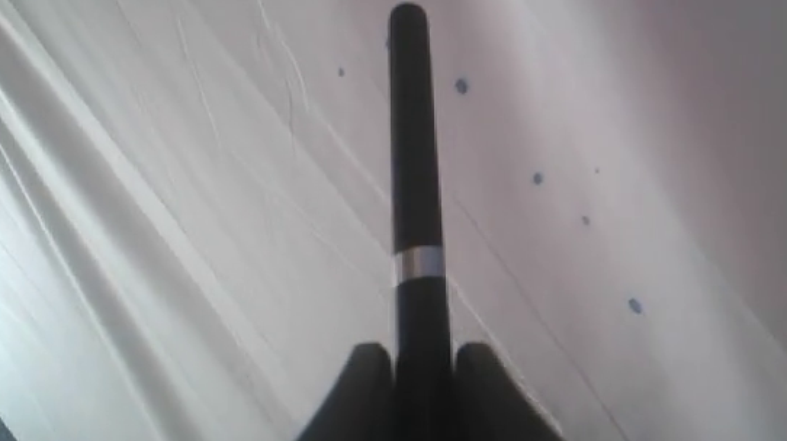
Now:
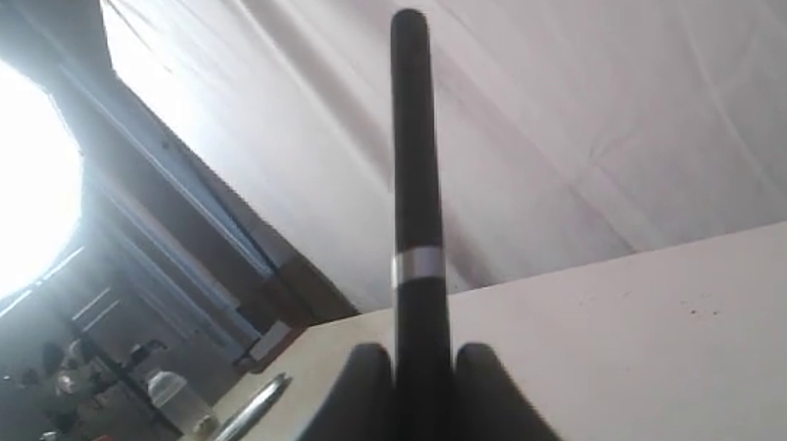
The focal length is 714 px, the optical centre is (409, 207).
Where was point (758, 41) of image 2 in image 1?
hidden
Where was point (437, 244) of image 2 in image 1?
moved
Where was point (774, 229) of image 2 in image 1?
out of view
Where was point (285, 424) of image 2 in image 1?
out of view
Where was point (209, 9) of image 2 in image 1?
[34, 267]
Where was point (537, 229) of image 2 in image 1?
out of view
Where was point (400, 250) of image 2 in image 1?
moved
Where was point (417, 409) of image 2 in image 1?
on the gripper
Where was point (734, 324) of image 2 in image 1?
out of view
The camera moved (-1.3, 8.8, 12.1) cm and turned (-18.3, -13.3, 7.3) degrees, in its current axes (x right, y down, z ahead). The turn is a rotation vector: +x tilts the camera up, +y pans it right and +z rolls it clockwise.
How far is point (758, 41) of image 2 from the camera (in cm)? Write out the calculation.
Same point in image 1: hidden, so can't triangulate
Estimated depth ≈ 49.8 cm
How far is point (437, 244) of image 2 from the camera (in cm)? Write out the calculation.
Same point in image 1: it moved, so can't triangulate
Estimated depth ≈ 12.1 cm
